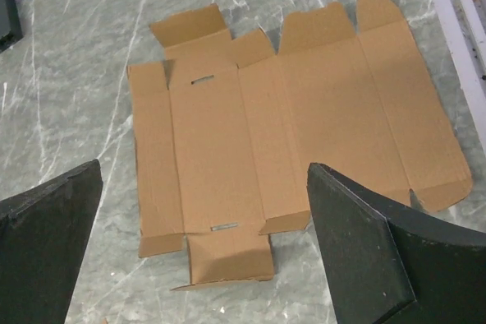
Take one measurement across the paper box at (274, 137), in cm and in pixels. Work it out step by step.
True size ≈ 33.7 cm
Edges: (136, 153), (448, 119)
Size in the image = √((448 - 136)² + (153 - 119)²) = 314 px
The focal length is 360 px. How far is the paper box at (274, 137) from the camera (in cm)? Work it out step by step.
Depth = focal length · true size / size in the image = 360 · 33.7 / 314 = 38.6 cm
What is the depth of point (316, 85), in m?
0.39
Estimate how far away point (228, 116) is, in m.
0.41
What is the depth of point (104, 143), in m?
0.46
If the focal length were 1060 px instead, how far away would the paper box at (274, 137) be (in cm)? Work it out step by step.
Depth = focal length · true size / size in the image = 1060 · 33.7 / 314 = 113.8 cm
